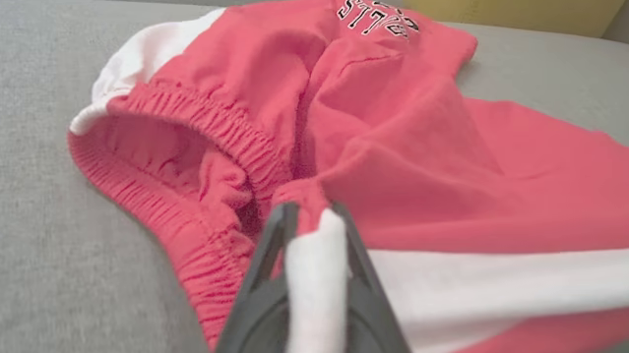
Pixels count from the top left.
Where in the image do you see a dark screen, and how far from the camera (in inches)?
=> This photo doesn't show any dark screen.
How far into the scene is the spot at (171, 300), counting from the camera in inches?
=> Close to 6.4in.
